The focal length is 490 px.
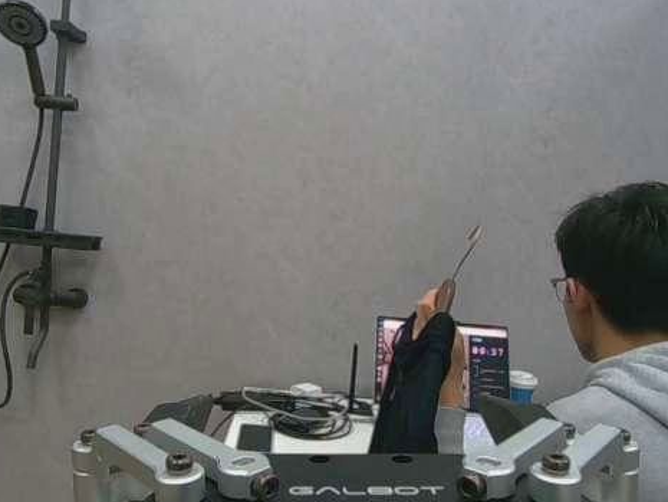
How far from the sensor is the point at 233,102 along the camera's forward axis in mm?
1447

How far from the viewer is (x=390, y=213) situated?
4.877 ft

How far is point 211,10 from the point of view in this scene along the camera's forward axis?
1439 mm

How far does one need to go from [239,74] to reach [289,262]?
1.853ft

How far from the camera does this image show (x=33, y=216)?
53.56 inches

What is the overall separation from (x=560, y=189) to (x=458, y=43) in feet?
1.76

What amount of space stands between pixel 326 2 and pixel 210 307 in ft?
3.12

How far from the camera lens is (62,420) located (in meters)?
1.42

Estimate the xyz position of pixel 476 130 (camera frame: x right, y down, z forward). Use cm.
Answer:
(42.7, -36.1, 151.0)

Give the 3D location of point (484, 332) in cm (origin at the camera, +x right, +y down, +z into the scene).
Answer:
(41.1, 22.5, 135.2)

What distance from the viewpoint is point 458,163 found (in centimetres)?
150.5

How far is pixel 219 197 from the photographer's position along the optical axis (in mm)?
1447

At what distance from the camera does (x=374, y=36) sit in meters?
1.48

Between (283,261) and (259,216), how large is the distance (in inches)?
5.85

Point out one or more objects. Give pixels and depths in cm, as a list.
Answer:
- garment (417, 390): 72.5 cm
